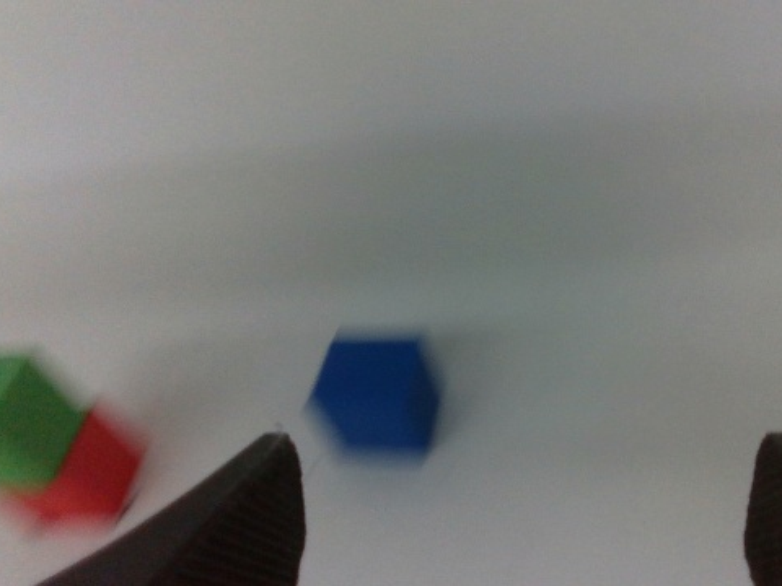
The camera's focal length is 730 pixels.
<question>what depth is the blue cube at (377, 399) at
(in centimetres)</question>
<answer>36.0 centimetres</answer>
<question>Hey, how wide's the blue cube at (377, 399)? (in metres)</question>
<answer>0.068 metres</answer>
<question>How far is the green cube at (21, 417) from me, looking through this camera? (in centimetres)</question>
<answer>33.8 centimetres</answer>
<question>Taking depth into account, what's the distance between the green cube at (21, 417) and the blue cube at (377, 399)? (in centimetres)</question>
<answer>16.1 centimetres</answer>
